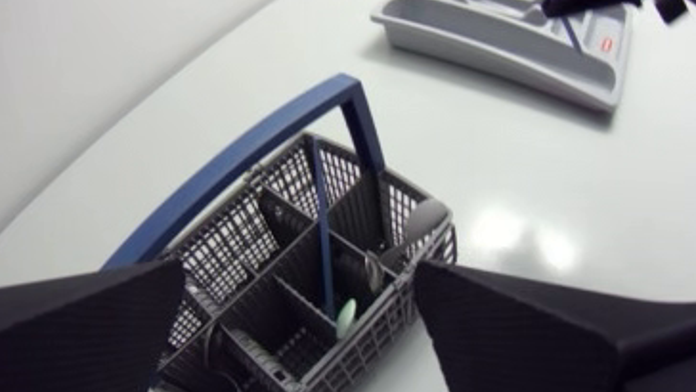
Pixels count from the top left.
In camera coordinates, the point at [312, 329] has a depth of 32.8cm.
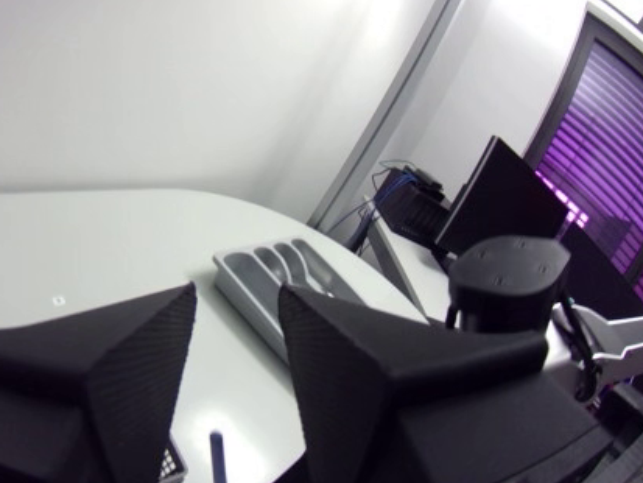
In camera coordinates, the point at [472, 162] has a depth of 203.3cm.
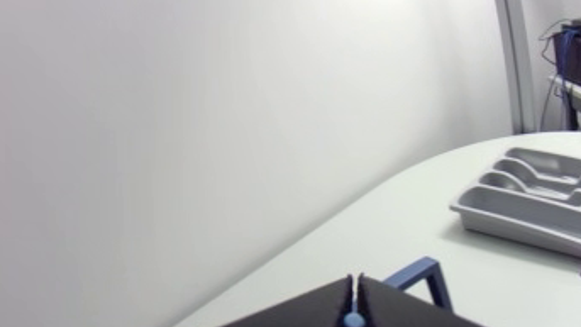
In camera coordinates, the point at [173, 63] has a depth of 64.7cm.
